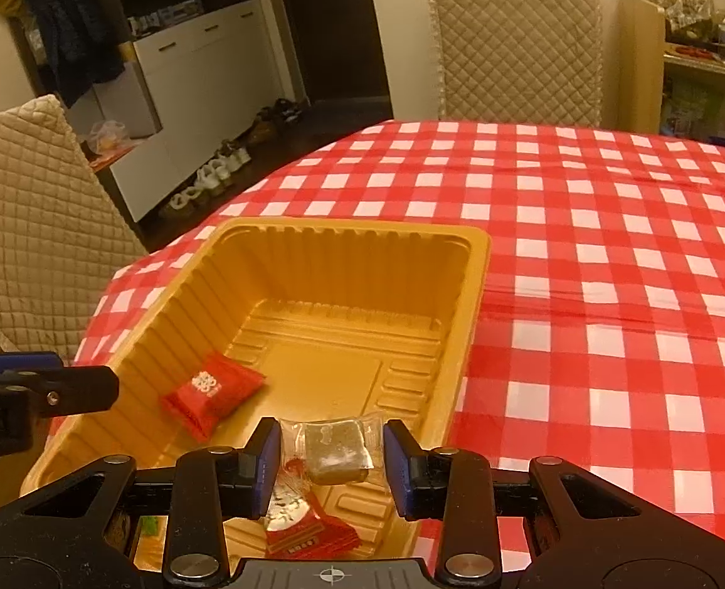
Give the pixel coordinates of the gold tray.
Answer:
(463, 286)

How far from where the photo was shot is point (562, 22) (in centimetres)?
92.8

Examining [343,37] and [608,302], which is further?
[343,37]

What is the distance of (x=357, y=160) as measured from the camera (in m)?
0.58

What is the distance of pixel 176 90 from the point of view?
2.13 metres

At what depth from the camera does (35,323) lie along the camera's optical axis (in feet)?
2.38

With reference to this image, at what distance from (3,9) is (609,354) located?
241.3cm

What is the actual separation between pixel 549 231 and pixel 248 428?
30.8 cm

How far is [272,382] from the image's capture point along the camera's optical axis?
32.3cm

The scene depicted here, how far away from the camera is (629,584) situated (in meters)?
0.05

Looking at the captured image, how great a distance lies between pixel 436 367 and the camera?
308 mm

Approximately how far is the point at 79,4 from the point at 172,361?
2159 mm

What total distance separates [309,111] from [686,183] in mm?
3010

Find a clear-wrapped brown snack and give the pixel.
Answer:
[336, 444]

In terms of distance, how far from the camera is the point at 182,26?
2.07 metres

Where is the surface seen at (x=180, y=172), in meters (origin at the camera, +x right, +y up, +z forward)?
(-0.939, 0.645, 2.259)

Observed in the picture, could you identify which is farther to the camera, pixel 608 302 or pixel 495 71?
pixel 495 71

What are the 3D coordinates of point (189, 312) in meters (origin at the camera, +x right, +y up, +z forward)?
(-0.125, -0.013, 0.323)

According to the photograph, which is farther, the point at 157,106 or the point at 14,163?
the point at 157,106
